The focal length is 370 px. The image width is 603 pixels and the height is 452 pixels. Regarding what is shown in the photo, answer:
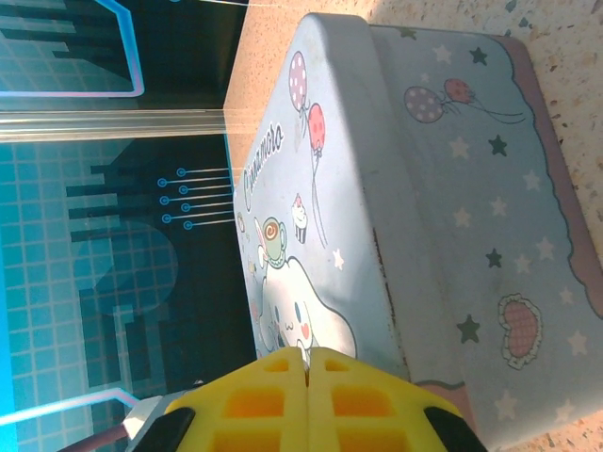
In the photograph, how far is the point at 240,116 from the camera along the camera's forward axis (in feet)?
1.85

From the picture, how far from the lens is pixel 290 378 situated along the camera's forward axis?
0.241 ft

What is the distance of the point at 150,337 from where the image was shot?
692mm

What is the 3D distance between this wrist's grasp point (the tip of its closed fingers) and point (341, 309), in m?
0.02

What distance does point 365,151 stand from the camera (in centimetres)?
9.4

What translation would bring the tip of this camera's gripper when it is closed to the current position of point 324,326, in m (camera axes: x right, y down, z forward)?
(0.006, -0.003, 0.028)

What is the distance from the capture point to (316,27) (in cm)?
10.1

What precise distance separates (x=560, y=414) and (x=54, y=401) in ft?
2.53

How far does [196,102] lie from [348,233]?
70.1cm

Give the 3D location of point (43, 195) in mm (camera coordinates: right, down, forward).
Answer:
(-475, -63, 670)

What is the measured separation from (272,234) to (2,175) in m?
0.73

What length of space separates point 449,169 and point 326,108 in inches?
1.53

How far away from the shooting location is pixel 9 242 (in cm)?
64.4

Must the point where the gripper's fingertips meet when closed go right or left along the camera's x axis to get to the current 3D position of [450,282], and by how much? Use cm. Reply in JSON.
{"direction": "right", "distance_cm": 3.7}

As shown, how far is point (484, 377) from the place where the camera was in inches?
3.69

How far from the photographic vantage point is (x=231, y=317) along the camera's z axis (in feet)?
2.44

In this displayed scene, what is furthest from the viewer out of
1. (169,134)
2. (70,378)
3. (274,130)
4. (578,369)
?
(169,134)

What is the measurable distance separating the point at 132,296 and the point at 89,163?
0.877 ft

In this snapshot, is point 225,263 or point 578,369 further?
point 225,263

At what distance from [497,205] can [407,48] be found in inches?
2.10

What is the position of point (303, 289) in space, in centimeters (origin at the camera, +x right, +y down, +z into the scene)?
(0.0, 2.2, 13.5)

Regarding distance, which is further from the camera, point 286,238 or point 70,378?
point 70,378

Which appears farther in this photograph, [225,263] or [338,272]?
[225,263]

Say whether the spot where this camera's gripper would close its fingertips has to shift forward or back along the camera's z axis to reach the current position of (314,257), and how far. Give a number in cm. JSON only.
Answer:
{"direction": "forward", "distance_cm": 2.9}

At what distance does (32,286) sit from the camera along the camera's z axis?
645mm

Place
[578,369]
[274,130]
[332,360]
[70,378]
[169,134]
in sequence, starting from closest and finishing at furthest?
[332,360]
[578,369]
[274,130]
[70,378]
[169,134]

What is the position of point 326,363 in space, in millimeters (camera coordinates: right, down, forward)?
(5, 29, 81)
